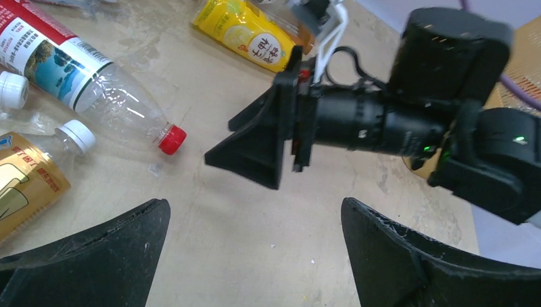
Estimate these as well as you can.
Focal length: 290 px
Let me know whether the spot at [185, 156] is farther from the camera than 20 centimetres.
Yes.

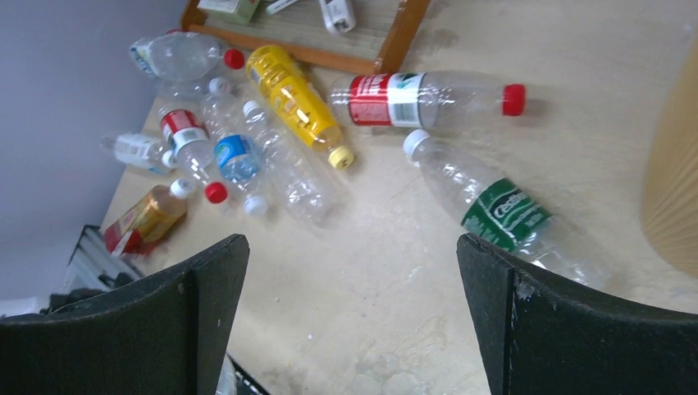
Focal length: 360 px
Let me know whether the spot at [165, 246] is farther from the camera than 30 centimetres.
Yes.

